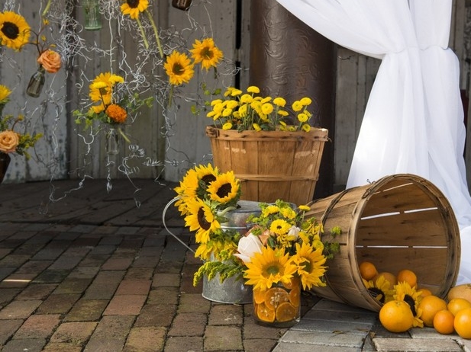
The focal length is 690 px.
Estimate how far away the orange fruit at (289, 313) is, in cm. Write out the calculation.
Edge pixels: (275, 312), (299, 312)
Physical size ≈ 8.7 cm
Size in pixels = 299 − 275 = 24 px
Distance = focal length × physical size ÷ size in pixels = 690 × 8.7 ÷ 24 = 250.1 cm
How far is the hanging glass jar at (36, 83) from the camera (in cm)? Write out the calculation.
Edge pixels: (41, 65), (29, 96)
Physical size ≈ 15.8 cm
Size in pixels = √((41 − 29)² + (96 − 65)²) = 33 px
Distance = focal length × physical size ÷ size in pixels = 690 × 15.8 ÷ 33 = 330.4 cm
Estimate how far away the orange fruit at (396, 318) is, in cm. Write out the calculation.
Edge pixels: (378, 316), (413, 316)
Physical size ≈ 12.4 cm
Size in pixels = 413 − 378 = 35 px
Distance = focal length × physical size ÷ size in pixels = 690 × 12.4 ÷ 35 = 244.5 cm
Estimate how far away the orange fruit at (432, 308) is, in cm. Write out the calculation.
Edge pixels: (443, 299), (423, 323)
Physical size ≈ 11.4 cm
Size in pixels = √((443 − 423)² + (323 − 299)²) = 31 px
Distance = focal length × physical size ÷ size in pixels = 690 × 11.4 ÷ 31 = 253.7 cm
